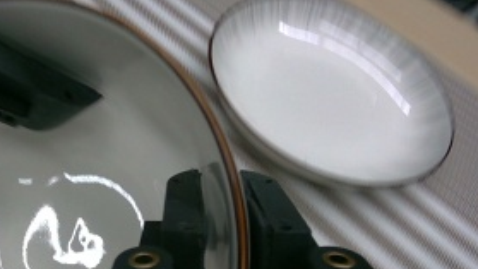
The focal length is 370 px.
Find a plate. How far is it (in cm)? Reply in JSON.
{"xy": [336, 103], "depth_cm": 28.4}
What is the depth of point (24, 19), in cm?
9.3
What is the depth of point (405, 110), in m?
0.286
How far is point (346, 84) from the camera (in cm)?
29.7
